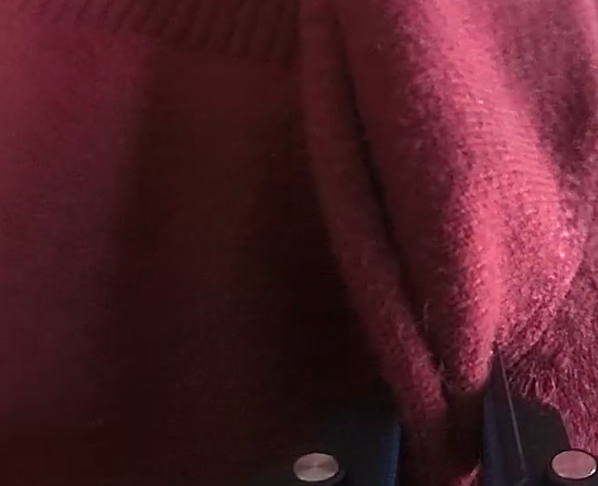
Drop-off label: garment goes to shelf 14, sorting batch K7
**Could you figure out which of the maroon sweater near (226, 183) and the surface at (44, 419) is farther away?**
the maroon sweater near (226, 183)

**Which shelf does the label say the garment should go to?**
shelf 14

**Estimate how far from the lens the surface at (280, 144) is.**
14.6 cm

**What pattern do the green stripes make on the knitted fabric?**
The knitted fabric has no green stripes; it is a plain reddish colour.

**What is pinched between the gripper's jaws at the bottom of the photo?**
a fold of knit fabric

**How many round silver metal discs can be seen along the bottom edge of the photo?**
There are two round silver metal discs.

